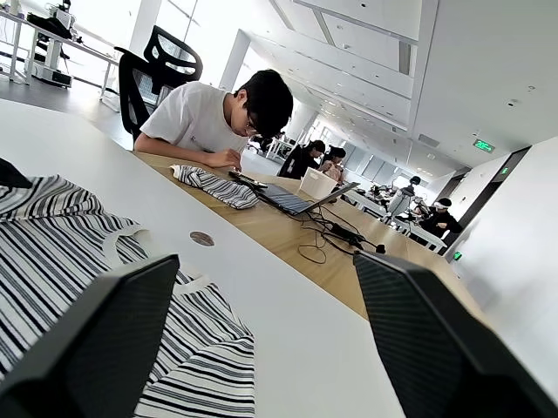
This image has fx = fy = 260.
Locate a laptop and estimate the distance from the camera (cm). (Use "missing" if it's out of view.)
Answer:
(x=283, y=199), 96 cm
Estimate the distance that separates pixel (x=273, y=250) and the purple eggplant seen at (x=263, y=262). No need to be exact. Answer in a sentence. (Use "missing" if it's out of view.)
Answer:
missing
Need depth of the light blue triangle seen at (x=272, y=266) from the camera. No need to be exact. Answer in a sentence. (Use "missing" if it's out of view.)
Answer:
missing
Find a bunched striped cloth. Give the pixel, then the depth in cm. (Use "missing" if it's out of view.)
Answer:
(x=214, y=185), 73 cm
